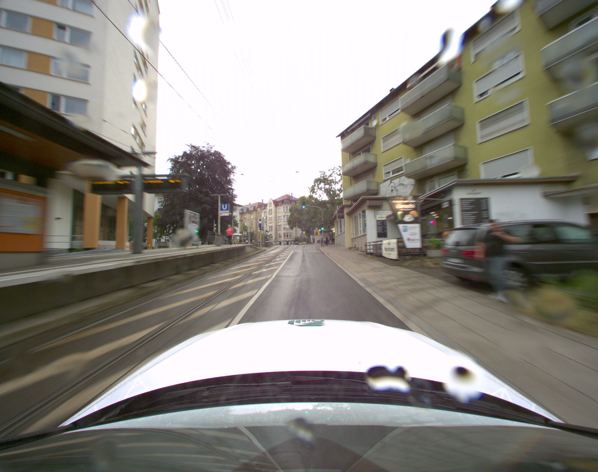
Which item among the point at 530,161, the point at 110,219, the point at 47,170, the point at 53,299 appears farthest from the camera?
the point at 110,219

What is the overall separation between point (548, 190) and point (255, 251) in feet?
66.7

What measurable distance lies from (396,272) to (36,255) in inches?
404

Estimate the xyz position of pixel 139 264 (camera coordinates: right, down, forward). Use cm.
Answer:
(-514, 93, 703)

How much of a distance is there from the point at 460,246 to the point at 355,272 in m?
3.83

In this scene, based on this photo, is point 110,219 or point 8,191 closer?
point 8,191

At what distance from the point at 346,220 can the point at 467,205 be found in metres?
14.8

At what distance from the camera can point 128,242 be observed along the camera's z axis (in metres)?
26.0

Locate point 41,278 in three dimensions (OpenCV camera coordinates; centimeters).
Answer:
(-517, 87, 442)

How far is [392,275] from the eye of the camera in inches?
300

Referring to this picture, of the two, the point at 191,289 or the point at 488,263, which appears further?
the point at 191,289

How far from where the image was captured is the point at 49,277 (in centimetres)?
452

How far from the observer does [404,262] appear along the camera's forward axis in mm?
9997

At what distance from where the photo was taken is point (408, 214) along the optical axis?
34.8ft

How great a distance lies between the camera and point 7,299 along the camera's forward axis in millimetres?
3913

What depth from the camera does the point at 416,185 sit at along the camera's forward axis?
18.5m

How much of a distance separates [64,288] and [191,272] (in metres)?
3.91

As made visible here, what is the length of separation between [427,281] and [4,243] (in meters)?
10.3

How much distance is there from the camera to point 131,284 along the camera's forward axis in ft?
21.3

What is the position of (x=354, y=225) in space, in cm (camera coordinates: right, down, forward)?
(588, -103, 2545)

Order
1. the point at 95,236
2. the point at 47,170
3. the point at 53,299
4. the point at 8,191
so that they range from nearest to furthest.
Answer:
the point at 53,299
the point at 8,191
the point at 47,170
the point at 95,236

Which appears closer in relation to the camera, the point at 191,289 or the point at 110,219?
the point at 191,289

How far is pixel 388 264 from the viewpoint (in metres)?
10.1
